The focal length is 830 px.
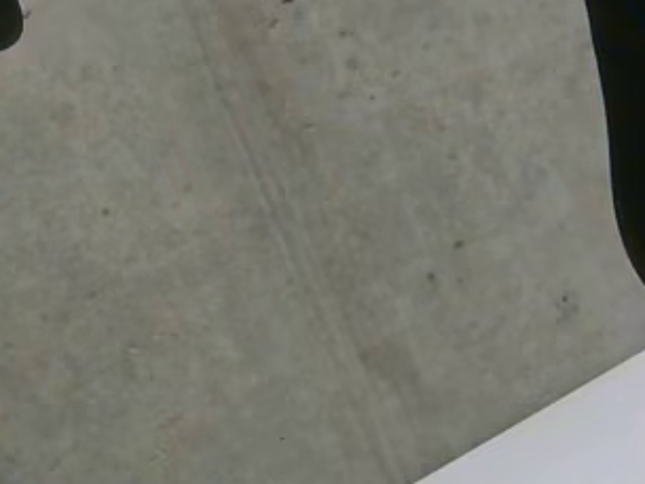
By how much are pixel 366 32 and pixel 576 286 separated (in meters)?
0.307

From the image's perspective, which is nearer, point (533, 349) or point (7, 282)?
point (7, 282)

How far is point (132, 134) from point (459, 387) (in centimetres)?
36.2

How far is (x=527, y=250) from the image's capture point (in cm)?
77.6

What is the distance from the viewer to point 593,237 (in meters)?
0.797

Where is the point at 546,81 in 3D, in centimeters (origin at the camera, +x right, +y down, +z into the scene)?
(21.1, -15.2, 78.4)

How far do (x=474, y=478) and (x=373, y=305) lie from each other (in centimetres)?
16.2

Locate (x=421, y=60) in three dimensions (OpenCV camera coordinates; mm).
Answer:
(90, -165, 746)

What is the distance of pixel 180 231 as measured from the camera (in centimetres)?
68.2

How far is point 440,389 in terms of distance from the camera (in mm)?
749

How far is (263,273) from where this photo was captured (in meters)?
0.702

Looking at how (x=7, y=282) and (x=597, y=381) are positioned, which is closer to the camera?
(x=7, y=282)

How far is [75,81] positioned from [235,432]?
0.315 m

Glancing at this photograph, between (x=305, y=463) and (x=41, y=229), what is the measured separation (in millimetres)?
292

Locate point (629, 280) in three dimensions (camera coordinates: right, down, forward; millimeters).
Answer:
(292, 35, 808)

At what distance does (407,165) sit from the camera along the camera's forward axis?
74.1 cm

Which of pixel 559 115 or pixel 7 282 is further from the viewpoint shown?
pixel 559 115

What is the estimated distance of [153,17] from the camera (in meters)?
0.675

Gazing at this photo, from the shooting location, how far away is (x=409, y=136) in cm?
74.2

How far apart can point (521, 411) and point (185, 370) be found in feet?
1.011

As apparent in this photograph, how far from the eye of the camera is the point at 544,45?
784mm
